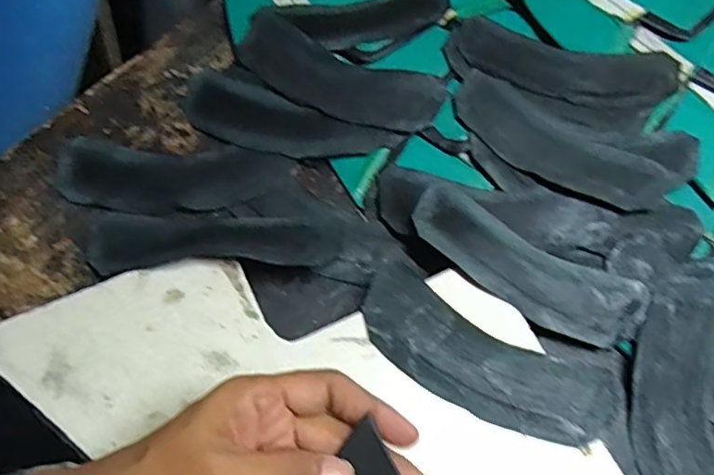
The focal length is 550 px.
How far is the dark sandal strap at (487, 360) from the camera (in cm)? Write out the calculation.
Edge pixels: (364, 298), (606, 427)
Physical size ≈ 15.2 cm
Size in the image = √((606 - 364)² + (427 - 298)²) = 274 px
Distance from the camera = focal length · physical size / size in the image = 550 · 15.2 / 274 = 30.5 cm
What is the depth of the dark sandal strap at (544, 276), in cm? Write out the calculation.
Edge pixels: (414, 211), (638, 327)
Physical size ≈ 15.2 cm
Size in the image = √((638 - 414)² + (327 - 211)²) = 252 px
Distance from the camera = focal length · physical size / size in the image = 550 · 15.2 / 252 = 33.2 cm
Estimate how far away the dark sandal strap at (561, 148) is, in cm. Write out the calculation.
Edge pixels: (454, 99), (695, 173)
Physical size ≈ 16.7 cm
Size in the image = √((695 - 454)² + (173 - 99)²) = 252 px
Distance from the camera = focal length · physical size / size in the image = 550 · 16.7 / 252 = 36.4 cm
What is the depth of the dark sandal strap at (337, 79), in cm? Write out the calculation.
Edge pixels: (243, 38), (434, 117)
Physical size ≈ 14.8 cm
Size in the image = √((434 - 243)² + (117 - 38)²) = 207 px
Distance from the camera = focal length · physical size / size in the image = 550 · 14.8 / 207 = 39.3 cm
